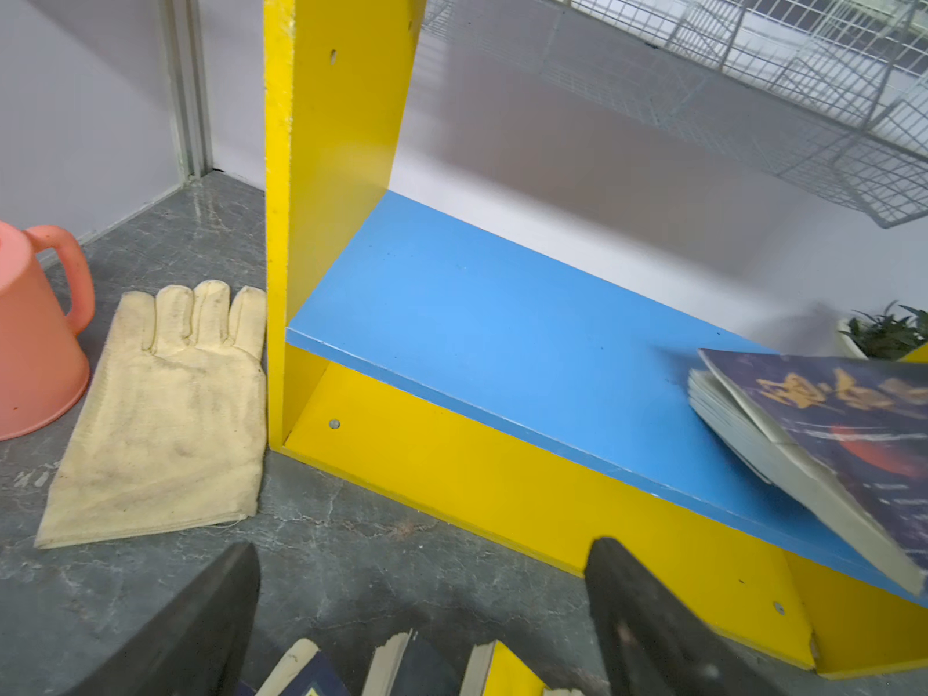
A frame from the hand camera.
In photo terms, if a rope tied to the cream work glove is pulled leftwards, does the cream work glove move toward the centre or away from the centre?
away from the centre

Suppose I rotate this shot 90° clockwise to make it portrait. Will the book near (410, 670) sit lower or higher in the frame than the cream work glove?
lower

Suppose a radar at the camera lens pinged once. Would the echo off the book arrive before the echo off the cream work glove?
yes

